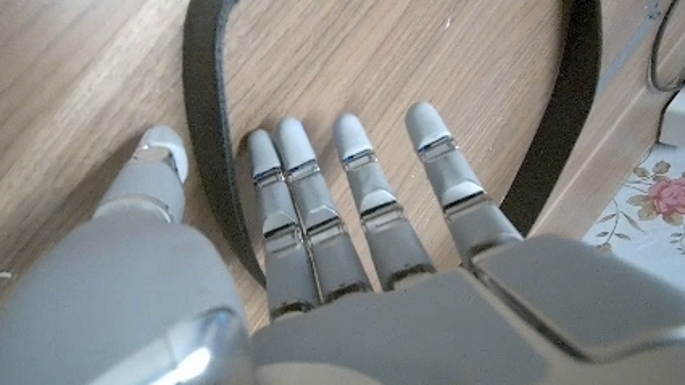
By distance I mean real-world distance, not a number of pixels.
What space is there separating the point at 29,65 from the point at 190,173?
0.074 m

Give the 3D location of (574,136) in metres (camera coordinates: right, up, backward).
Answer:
(0.193, 0.044, -0.364)

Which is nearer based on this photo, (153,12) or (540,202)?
(153,12)

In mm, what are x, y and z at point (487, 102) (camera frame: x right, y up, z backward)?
(107, 64, -311)

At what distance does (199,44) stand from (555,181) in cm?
34.5

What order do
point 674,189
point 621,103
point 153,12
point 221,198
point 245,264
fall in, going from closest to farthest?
point 153,12, point 221,198, point 245,264, point 621,103, point 674,189

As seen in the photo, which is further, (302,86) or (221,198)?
(302,86)

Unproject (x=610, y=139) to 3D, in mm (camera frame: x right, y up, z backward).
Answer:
(319, 59, -529)

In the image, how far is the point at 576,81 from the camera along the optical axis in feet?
1.169

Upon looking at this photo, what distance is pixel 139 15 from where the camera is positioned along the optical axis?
0.125 metres

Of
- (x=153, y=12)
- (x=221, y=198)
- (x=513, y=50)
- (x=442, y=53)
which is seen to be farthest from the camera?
(x=513, y=50)

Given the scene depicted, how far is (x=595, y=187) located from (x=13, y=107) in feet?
2.104

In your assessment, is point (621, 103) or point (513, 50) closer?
point (513, 50)

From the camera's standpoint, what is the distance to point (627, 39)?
1.437 ft

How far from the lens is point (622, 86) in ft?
1.582

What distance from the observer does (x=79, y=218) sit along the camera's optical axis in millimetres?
133

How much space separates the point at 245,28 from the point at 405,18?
0.336 feet

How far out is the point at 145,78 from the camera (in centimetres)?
13.4

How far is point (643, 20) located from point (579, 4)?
167mm

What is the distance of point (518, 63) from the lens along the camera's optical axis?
1.045 ft

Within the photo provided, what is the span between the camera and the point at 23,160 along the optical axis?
0.113 metres

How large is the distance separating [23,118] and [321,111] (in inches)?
5.48

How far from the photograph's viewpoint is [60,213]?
12.7cm
